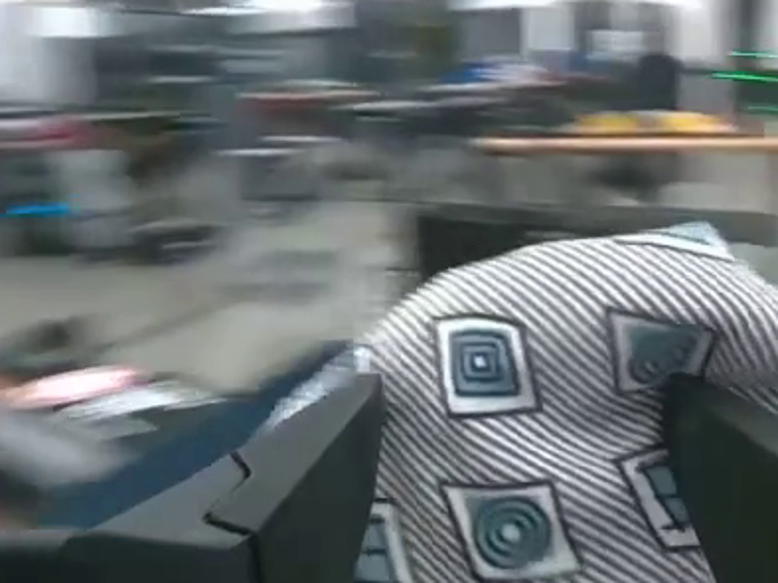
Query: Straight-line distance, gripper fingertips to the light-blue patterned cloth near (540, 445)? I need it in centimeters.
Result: 0.8 cm
